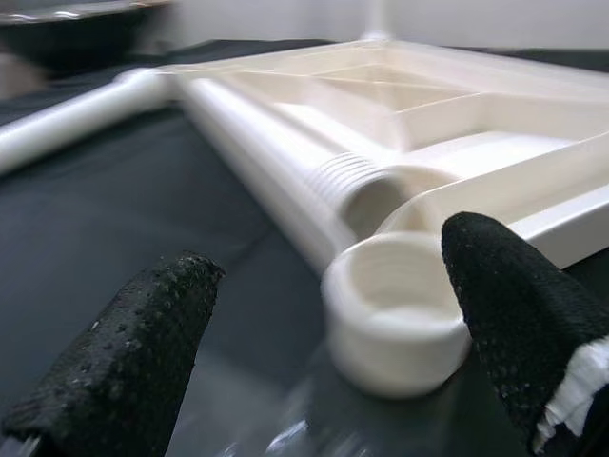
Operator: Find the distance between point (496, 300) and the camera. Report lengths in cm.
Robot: 7.6 cm
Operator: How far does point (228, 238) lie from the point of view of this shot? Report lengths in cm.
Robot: 27.6 cm
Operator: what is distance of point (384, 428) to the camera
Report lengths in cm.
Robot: 16.1 cm
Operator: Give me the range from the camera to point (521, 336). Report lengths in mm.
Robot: 68 mm
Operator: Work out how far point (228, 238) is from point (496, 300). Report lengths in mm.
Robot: 220 mm
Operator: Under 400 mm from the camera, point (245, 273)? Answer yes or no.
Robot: yes
